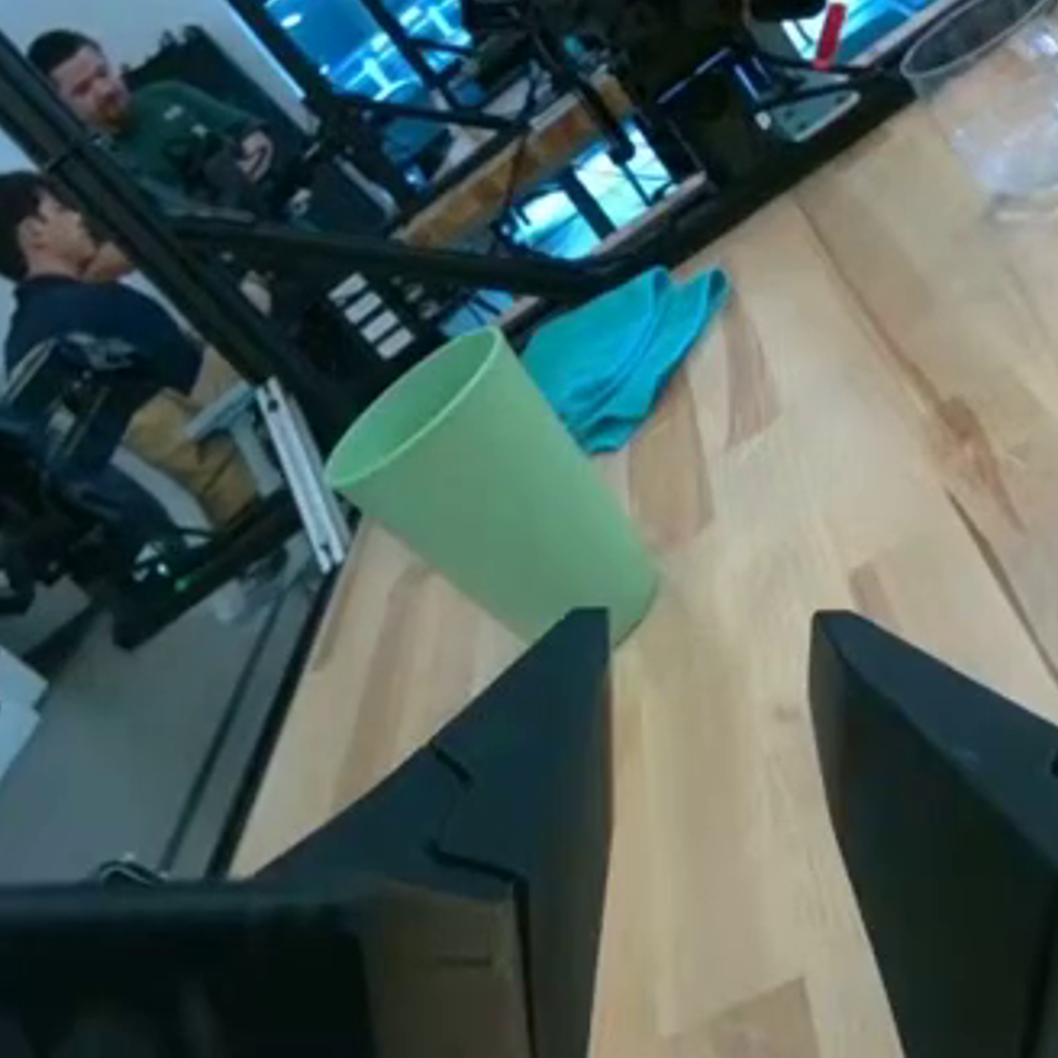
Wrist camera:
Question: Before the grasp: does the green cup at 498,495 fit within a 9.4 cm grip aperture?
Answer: yep

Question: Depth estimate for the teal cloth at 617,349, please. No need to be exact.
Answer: The camera is 64 cm from the teal cloth at 617,349.

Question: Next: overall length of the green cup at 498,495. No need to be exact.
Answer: 14 cm.

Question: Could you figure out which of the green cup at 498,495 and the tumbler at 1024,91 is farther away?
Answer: That's the tumbler.

